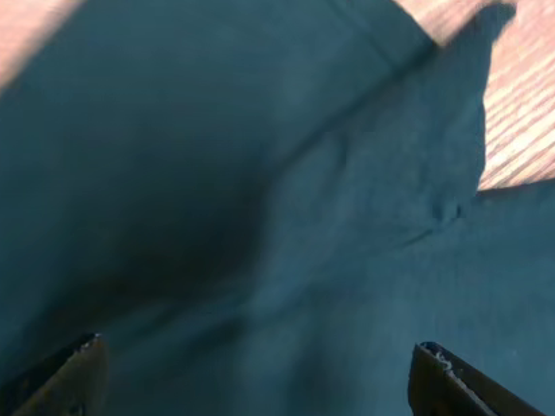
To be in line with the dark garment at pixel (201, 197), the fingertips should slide 2.1 centimeters left.
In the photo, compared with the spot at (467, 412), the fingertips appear higher.
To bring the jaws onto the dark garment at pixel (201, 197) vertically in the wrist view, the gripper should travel 0.4 centimeters up.
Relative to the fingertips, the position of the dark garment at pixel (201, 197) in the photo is higher.
